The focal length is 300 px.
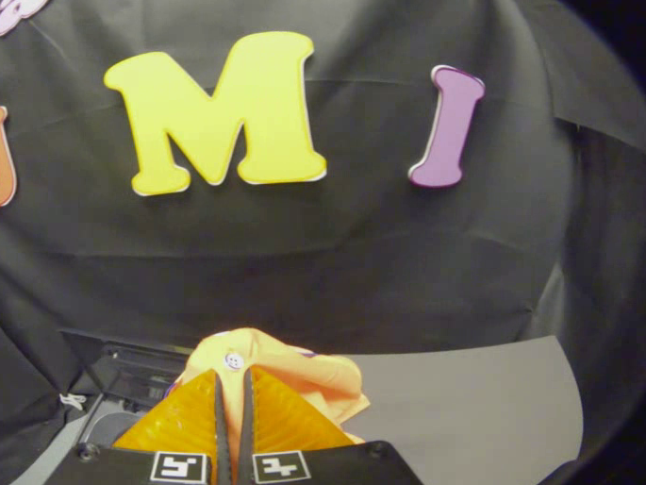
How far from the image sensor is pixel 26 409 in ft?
1.902

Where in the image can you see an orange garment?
(286, 370)

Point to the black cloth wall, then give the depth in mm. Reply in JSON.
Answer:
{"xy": [239, 264], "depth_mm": 635}

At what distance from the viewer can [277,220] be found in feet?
1.933

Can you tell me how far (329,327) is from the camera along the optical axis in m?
0.785

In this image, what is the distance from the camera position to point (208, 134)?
0.469 m

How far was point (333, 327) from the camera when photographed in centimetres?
78.6

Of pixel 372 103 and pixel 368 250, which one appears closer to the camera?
pixel 372 103

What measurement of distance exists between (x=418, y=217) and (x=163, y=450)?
0.633 metres

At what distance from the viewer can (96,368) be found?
0.355m

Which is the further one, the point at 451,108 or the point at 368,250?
the point at 368,250

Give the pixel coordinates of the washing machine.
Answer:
(131, 377)

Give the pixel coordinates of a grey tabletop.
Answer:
(474, 424)

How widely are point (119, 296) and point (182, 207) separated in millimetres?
372

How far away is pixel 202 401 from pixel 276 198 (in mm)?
499

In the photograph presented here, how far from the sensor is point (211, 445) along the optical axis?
68 millimetres

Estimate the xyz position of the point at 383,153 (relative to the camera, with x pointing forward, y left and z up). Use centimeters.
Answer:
(54.1, -12.1, 18.7)

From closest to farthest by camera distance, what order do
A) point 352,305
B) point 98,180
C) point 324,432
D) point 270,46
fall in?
point 324,432 → point 270,46 → point 98,180 → point 352,305

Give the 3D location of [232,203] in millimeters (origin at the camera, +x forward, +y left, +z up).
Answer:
(555, 169, 86)

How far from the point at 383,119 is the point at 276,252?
373mm

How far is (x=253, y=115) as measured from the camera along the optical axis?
1.525 feet
